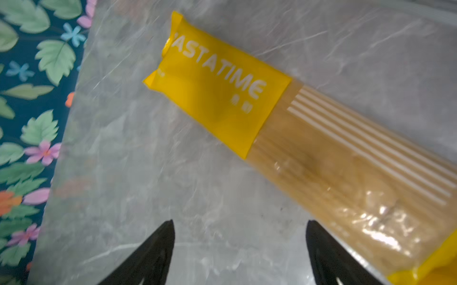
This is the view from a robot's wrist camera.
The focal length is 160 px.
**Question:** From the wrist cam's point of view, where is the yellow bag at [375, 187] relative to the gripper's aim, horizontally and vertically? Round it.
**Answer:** Right 9 centimetres; up 1 centimetre.

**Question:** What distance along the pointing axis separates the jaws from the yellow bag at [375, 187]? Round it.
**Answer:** Approximately 2 centimetres.

